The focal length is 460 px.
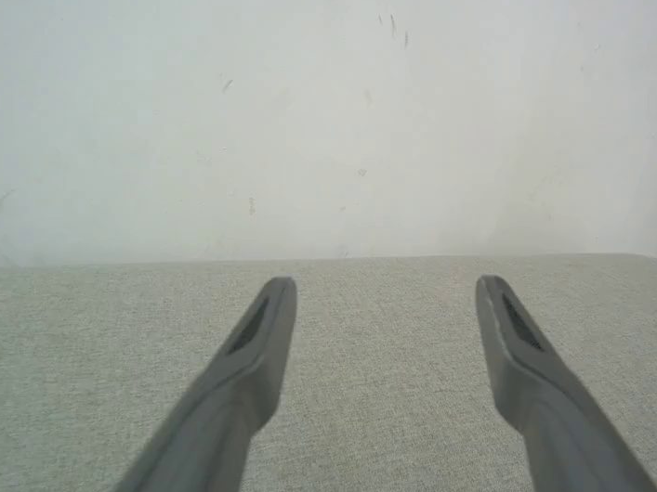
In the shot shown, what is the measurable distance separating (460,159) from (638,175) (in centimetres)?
33.7

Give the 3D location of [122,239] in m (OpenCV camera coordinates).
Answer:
(-0.207, -0.007, 0.503)

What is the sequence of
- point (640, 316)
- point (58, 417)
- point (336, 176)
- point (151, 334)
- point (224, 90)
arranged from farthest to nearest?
1. point (336, 176)
2. point (224, 90)
3. point (640, 316)
4. point (151, 334)
5. point (58, 417)

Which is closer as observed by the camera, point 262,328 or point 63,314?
point 262,328

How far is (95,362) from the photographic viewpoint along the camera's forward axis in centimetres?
25.7

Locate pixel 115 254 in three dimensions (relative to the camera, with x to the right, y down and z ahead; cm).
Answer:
(-21.5, 0.8, 50.8)

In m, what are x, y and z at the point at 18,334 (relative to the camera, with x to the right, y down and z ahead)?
(-0.167, 0.048, 0.276)

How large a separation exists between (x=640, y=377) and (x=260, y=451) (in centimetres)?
25.2

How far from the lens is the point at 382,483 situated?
0.203m

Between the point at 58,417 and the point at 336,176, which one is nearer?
the point at 58,417

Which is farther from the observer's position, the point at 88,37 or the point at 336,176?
the point at 336,176

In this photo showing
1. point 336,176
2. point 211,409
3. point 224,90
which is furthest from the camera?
point 336,176

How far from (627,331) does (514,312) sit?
1.097 feet

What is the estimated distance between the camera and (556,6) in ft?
1.588

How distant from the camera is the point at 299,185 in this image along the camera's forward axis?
0.522 meters

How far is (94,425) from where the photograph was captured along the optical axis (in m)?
0.220

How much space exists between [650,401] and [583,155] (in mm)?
438

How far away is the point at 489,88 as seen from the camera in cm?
51.7

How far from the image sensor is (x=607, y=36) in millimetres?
518

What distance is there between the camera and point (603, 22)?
50.8 centimetres

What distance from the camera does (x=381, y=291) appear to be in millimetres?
360

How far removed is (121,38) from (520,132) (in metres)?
0.449

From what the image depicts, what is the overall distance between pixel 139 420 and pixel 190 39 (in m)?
0.335
